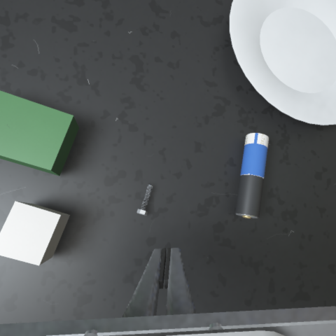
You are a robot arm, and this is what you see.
(1) The block located at [31, 233] — depth?
Solution: Approximately 14.9 cm.
(2) The plate located at [307, 56] — depth?
Solution: Approximately 23.8 cm.
(3) The point at [264, 293] — depth?
Solution: Approximately 19.5 cm.
(4) The point at [323, 220] — depth?
Solution: Approximately 21.5 cm.
(5) The bolt located at [145, 201] — depth?
Solution: Approximately 18.7 cm.
(6) The battery located at [252, 176] — depth?
Solution: Approximately 19.1 cm.
(7) What distance is the point at [68, 68] from the camera at?
Solution: Approximately 19.9 cm.
